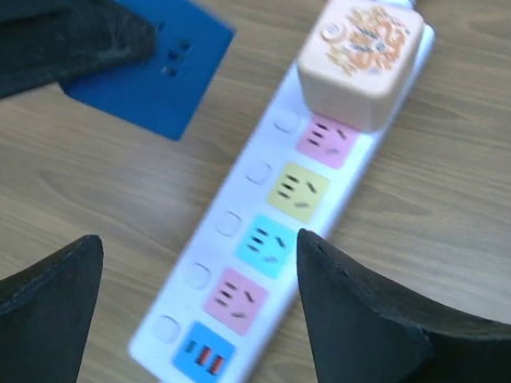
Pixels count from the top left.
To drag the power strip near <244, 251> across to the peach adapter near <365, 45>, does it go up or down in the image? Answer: up
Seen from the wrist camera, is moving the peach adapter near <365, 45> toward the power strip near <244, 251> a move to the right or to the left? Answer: left
